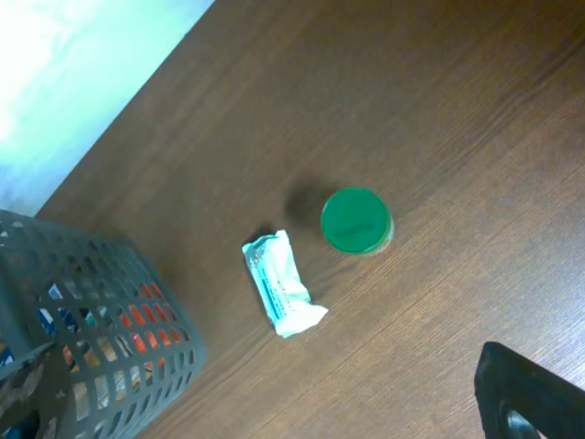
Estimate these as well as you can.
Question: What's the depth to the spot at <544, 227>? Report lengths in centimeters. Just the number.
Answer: 41.6

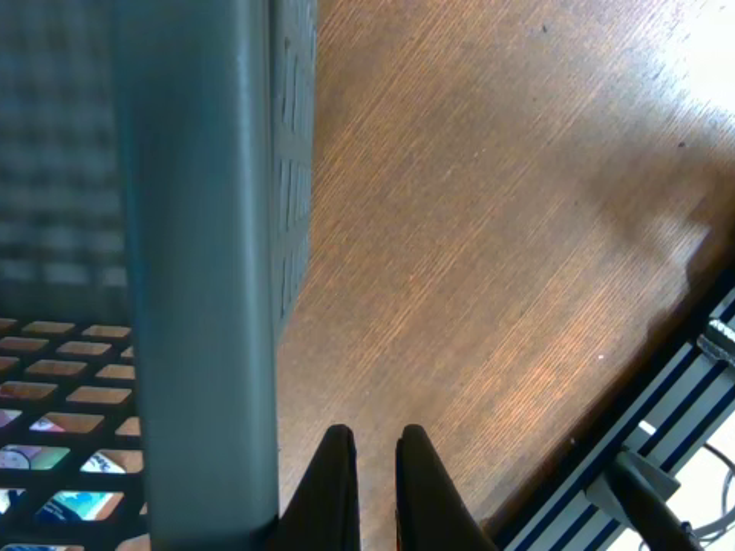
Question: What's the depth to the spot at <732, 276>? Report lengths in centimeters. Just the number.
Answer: 30.8

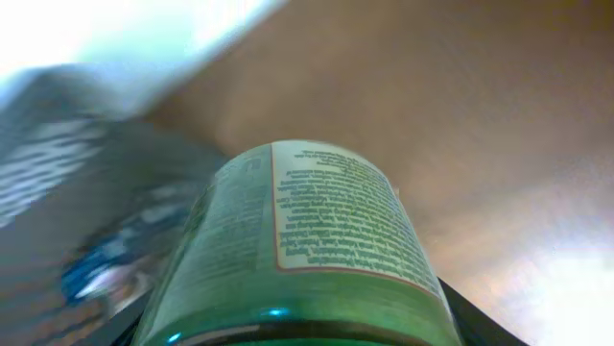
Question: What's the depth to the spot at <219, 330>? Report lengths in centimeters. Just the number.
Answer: 5.1

